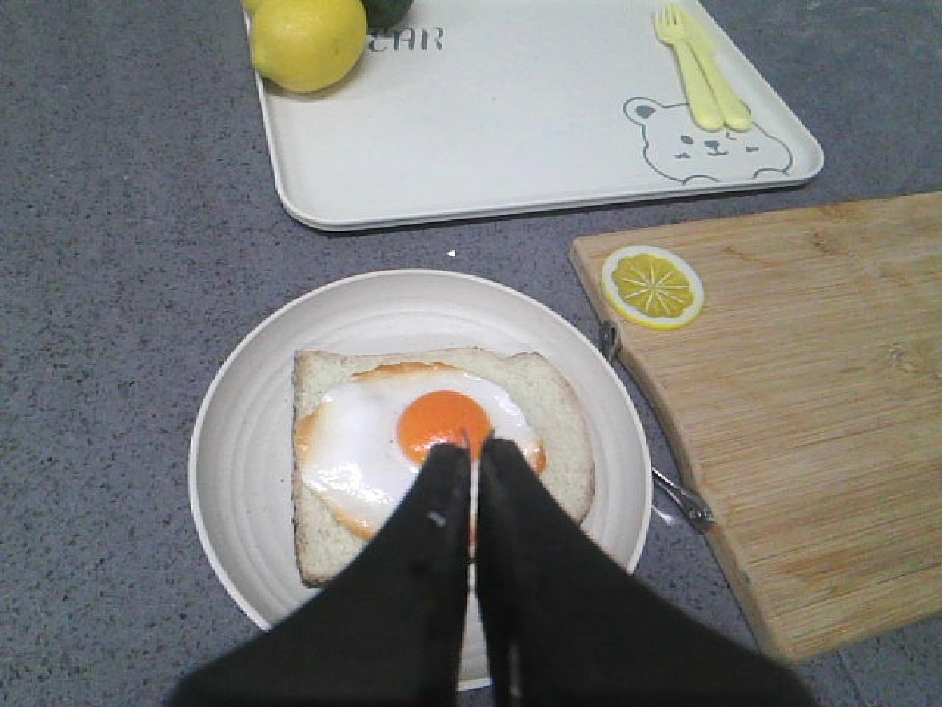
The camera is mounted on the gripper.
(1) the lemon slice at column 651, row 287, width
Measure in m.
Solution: 0.059 metres wide.
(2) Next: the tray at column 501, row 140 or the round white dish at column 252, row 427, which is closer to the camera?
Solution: The round white dish, I think.
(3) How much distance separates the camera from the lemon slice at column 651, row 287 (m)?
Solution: It's roughly 0.398 metres from the lens.
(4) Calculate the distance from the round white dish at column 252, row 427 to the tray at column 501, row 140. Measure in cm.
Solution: Close to 26.0 centimetres.
